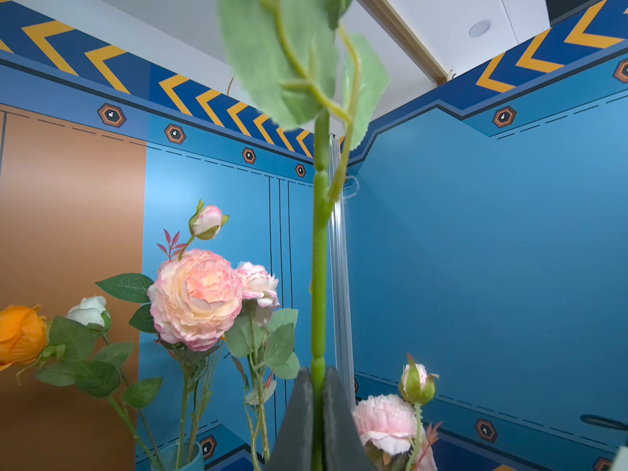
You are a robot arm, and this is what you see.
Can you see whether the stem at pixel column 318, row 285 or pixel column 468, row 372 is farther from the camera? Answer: pixel column 468, row 372
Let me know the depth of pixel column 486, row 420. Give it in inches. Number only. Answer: 24.2
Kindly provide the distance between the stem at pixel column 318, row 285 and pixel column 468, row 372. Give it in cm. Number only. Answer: 74.0
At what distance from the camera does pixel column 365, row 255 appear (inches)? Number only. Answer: 34.9
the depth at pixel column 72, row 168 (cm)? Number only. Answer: 49.4
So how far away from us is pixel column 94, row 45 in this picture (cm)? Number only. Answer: 53.4
